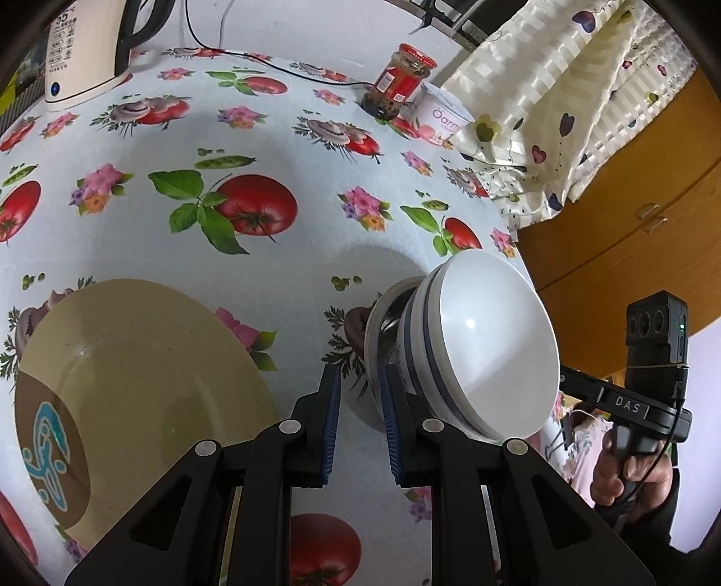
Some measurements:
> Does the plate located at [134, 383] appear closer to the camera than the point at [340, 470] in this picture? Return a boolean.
True
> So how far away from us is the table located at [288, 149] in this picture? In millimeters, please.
243 millimeters
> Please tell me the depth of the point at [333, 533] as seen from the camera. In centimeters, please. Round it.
13 centimeters
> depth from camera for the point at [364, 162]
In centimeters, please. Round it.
29 centimeters
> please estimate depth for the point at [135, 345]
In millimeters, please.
102 millimeters
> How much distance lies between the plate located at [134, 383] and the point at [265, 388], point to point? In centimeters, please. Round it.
7 centimeters
